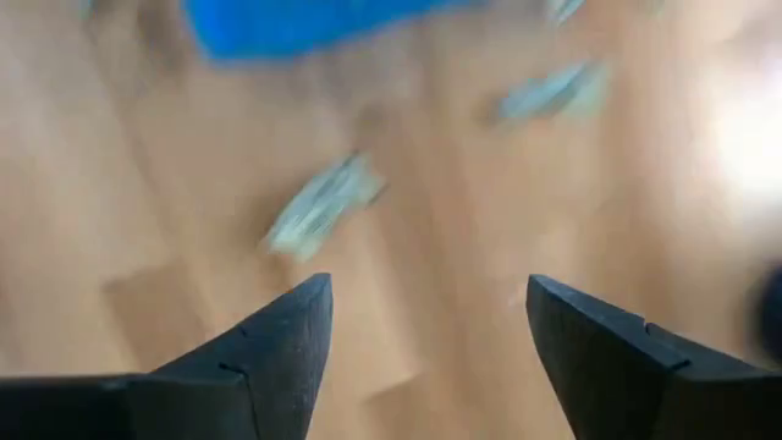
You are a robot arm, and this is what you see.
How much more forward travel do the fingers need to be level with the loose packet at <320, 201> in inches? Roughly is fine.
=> 4 inches
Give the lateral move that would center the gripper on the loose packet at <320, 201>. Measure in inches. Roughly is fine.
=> 2 inches to the left
